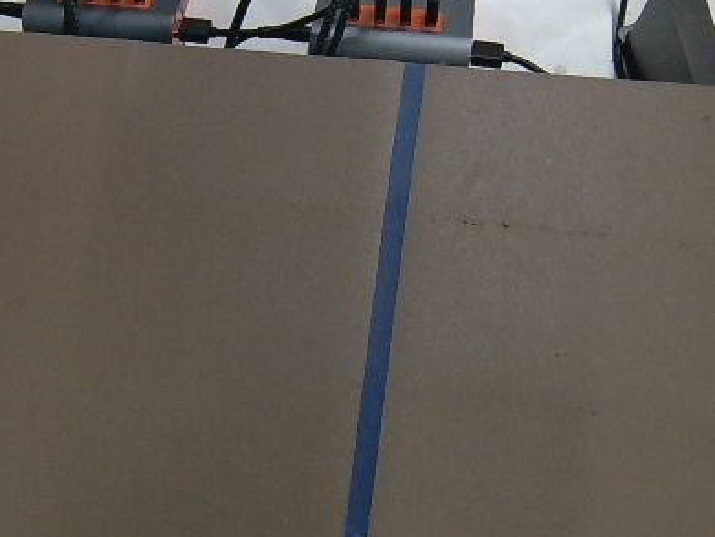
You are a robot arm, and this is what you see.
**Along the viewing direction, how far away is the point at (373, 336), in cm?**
37.4

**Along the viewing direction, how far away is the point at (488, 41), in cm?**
52.5

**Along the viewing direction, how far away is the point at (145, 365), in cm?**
36.9

